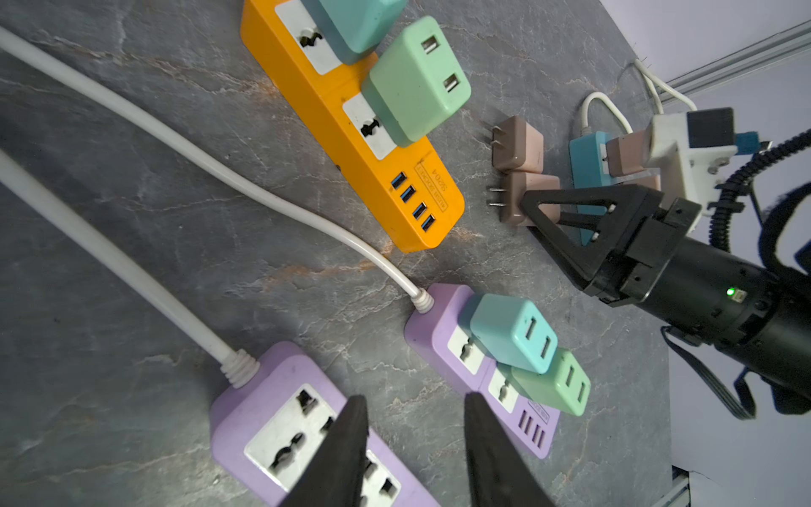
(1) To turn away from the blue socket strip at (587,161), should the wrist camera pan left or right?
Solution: left
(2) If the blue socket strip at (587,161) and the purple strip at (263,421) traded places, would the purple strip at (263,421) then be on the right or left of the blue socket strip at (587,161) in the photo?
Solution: right
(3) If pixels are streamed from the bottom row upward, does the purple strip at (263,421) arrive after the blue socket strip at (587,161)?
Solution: no
